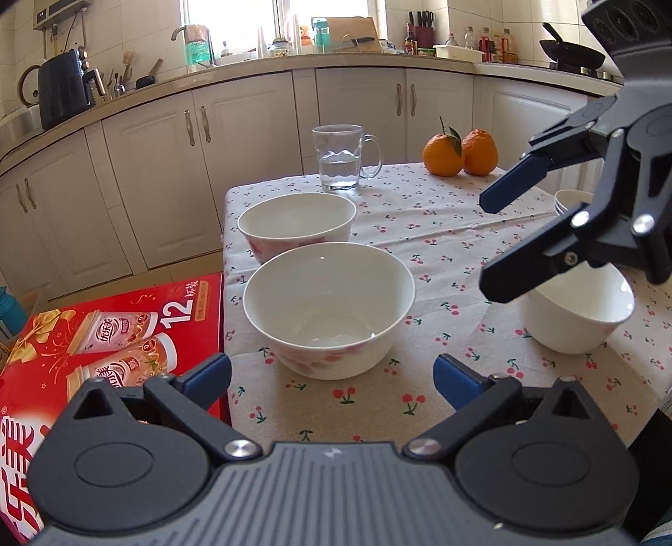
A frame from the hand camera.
Q1. What is the depth value of pixel (467, 326) (centimeters)?
A1. 22.7cm

Q2. How much is the distance from pixel (578, 280) to pixel (463, 416) (centimeters)?
A2. 24.7cm

Q3. How far does pixel (245, 42) sit from pixel (354, 306) (centimeters)?
A3. 163.3cm

Q4. What's the 3D distance pixel (112, 143) to pixel (467, 326) (centimeters)?
A4. 125.5cm

Q5. How far back from the lens is pixel (245, 42) (centimeters)?
A5. 120.1cm

